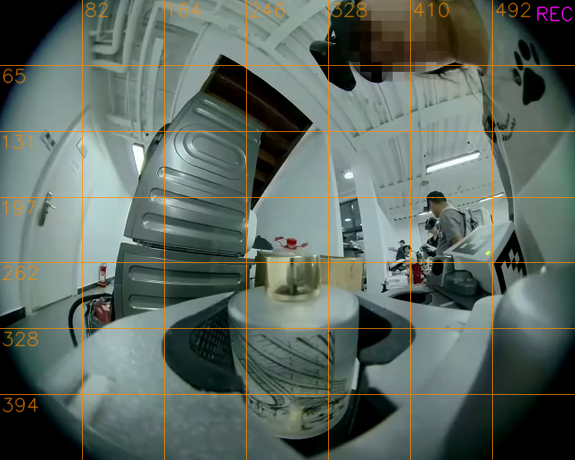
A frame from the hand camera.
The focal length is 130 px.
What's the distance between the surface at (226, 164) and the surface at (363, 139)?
about 1.96 m
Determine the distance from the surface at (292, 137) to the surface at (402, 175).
about 2.58 m
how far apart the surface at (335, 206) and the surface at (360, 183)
about 1.03 m
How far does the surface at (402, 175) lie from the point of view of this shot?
about 2.35 m
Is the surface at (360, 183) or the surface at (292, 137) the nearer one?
the surface at (292, 137)
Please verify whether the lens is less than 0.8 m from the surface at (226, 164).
yes
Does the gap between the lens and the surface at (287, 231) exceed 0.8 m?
yes
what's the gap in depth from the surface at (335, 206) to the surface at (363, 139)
about 0.41 m
